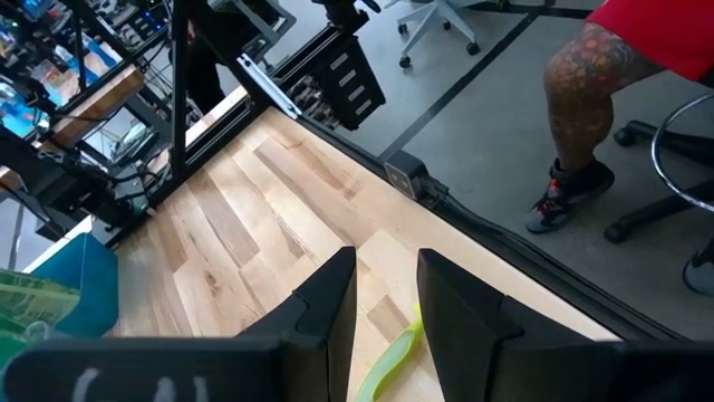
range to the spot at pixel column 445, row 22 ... 82.1 in
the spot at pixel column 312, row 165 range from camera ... 22.4 in
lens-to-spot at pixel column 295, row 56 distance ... 30.8 in
